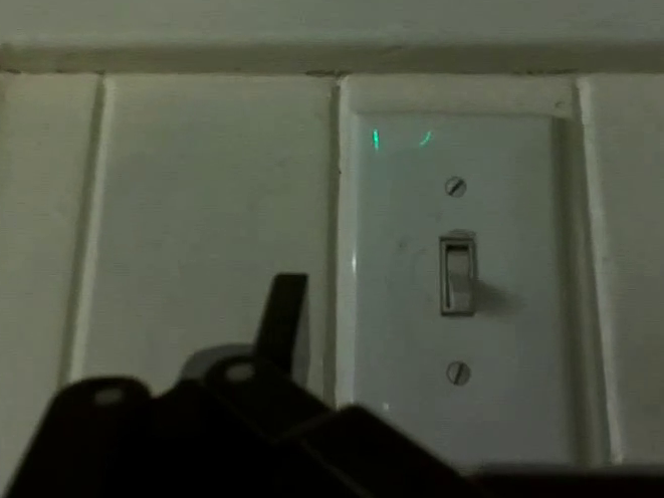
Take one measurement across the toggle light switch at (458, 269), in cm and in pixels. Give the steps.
Real size ≈ 2.6 cm
Edges: (458, 233), (459, 315)
Apparent size = √((459 - 458)² + (315 - 233)²) = 82 px
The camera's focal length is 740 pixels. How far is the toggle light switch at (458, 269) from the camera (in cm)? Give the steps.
Distance from the camera = focal length · real size / apparent size = 740 · 2.6 / 82 = 23.5 cm
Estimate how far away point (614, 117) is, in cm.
25.2
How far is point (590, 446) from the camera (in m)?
0.222
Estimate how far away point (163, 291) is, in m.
0.237
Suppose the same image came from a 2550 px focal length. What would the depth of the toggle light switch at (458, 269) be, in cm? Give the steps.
Distance from the camera = focal length · real size / apparent size = 2550 · 2.6 / 82 = 80.9 cm
